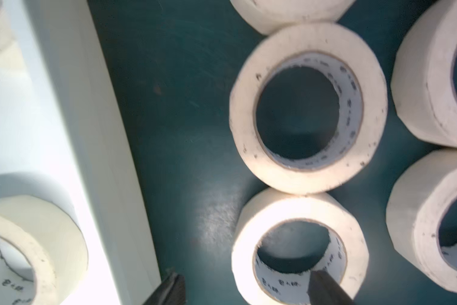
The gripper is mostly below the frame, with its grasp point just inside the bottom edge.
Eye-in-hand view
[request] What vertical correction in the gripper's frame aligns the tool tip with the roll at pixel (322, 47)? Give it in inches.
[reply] 3.9 inches up
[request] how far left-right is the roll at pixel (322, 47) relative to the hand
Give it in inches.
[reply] 2.2 inches right
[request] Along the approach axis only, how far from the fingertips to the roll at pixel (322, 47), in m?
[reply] 0.103 metres
